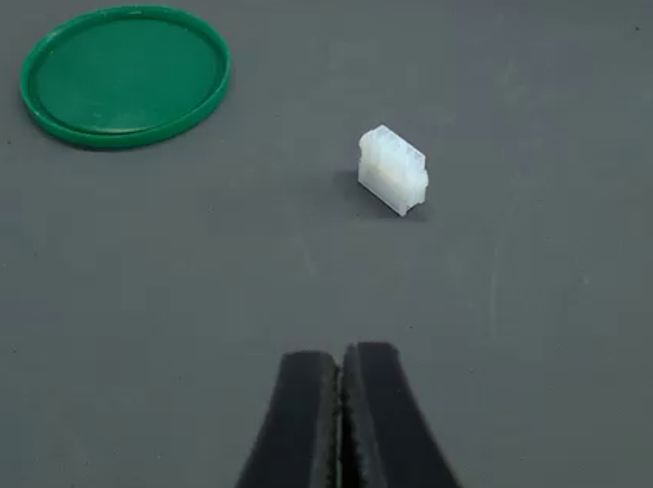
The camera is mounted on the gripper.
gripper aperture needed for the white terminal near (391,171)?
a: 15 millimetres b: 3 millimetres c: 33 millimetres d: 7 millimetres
c: 33 millimetres

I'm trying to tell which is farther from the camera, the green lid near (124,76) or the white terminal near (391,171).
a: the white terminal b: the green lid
b: the green lid

